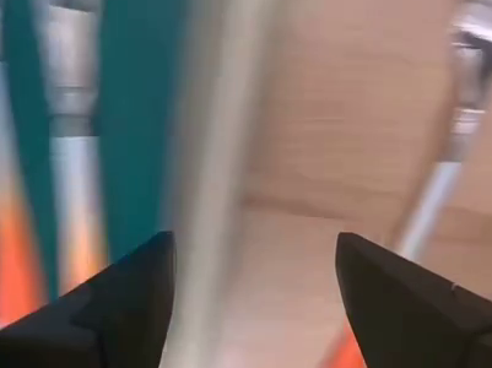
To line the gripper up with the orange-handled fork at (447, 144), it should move 7 centimeters right and 2 centimeters up.
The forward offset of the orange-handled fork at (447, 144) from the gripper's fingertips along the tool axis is 3 centimeters.
